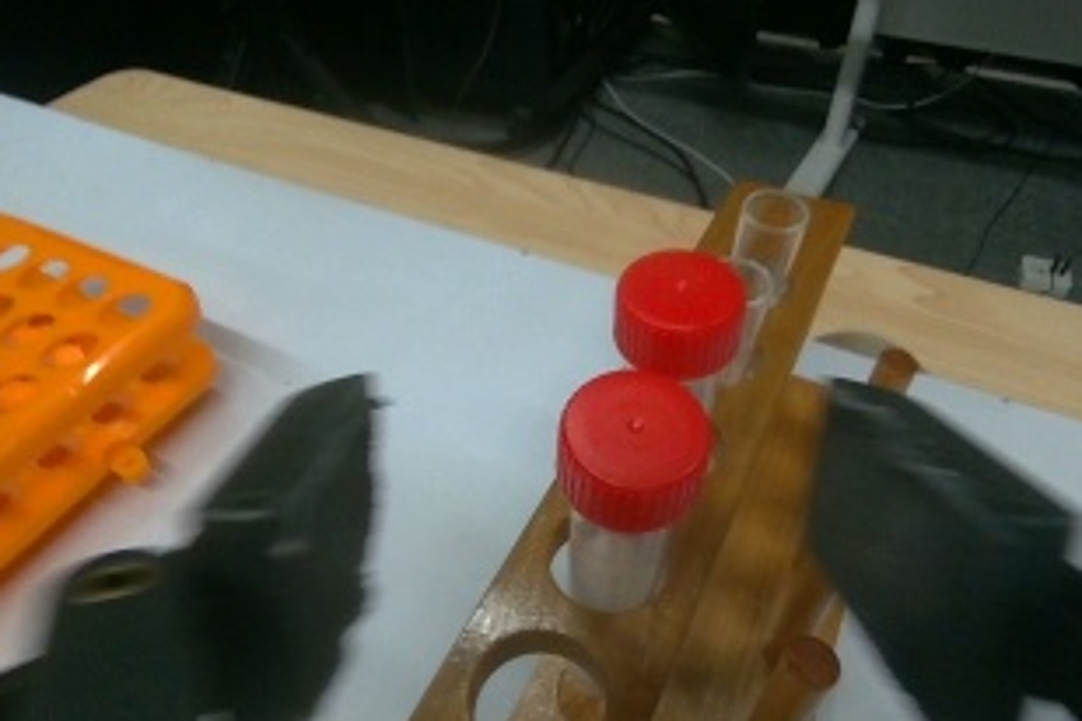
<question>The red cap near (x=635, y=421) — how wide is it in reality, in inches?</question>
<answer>0.8 inches</answer>
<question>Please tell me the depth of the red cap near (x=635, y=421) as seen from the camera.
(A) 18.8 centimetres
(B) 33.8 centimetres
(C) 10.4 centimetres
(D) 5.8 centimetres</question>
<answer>(C)</answer>
